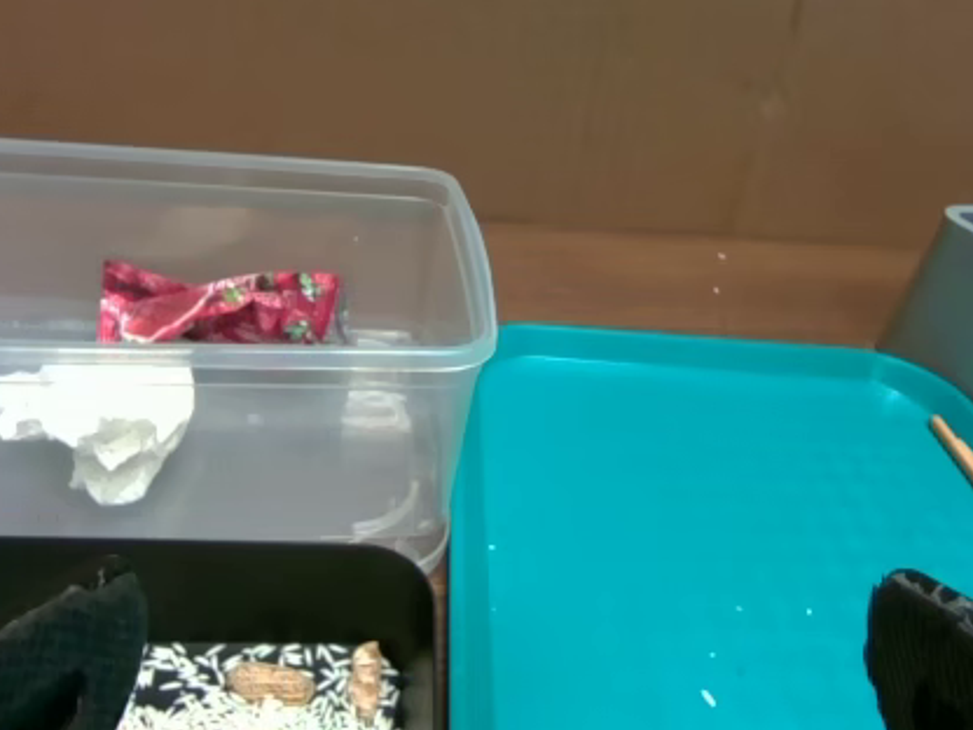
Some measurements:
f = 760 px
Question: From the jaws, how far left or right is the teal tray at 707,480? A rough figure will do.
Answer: right 98 millimeters

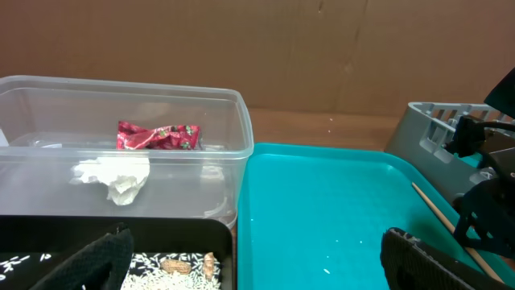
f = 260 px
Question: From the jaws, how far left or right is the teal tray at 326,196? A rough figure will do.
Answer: right 98 millimeters

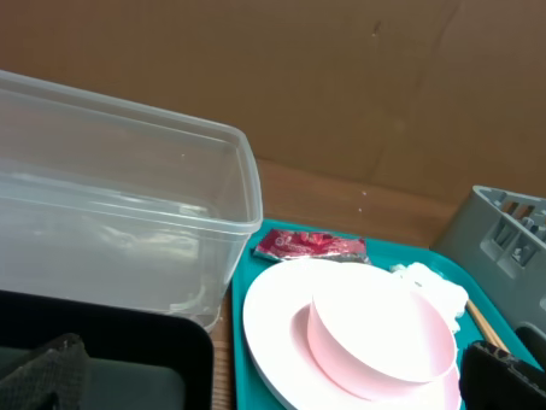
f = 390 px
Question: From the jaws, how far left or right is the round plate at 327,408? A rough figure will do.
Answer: right 36 millimeters

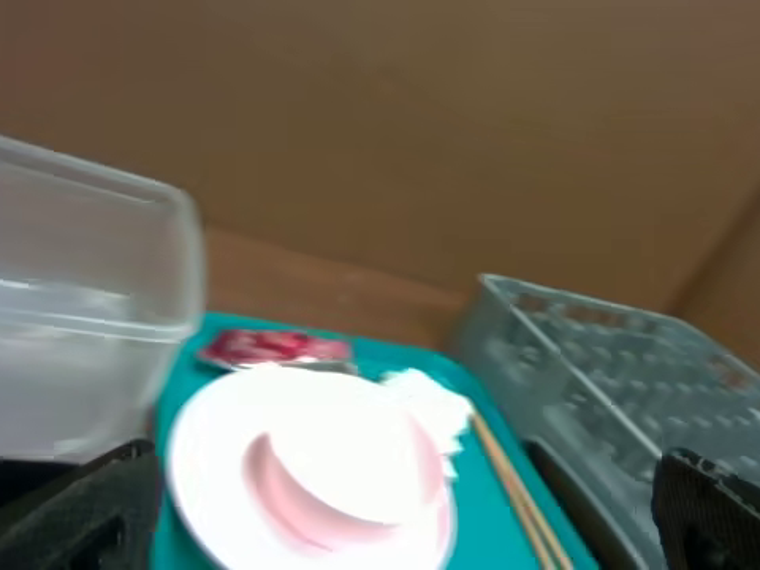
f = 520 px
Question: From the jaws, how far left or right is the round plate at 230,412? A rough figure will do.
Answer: left 117 millimeters

